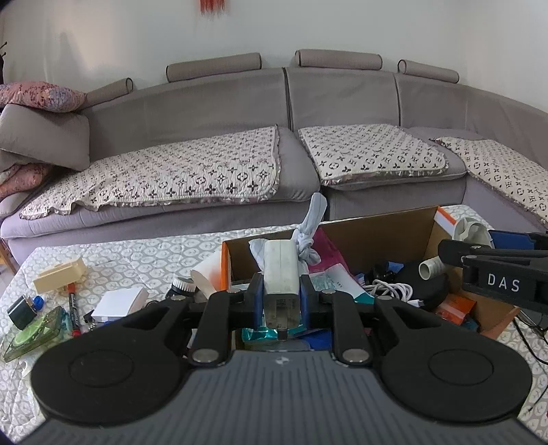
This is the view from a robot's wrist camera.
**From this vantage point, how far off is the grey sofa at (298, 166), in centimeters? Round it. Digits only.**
71

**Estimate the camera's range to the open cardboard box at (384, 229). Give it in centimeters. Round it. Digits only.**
24

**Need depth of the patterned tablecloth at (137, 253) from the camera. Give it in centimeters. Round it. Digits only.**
33

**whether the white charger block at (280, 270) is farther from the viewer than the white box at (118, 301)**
no

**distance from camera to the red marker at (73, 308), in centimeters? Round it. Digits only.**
23

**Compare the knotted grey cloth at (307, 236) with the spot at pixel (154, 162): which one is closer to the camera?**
knotted grey cloth at (307, 236)

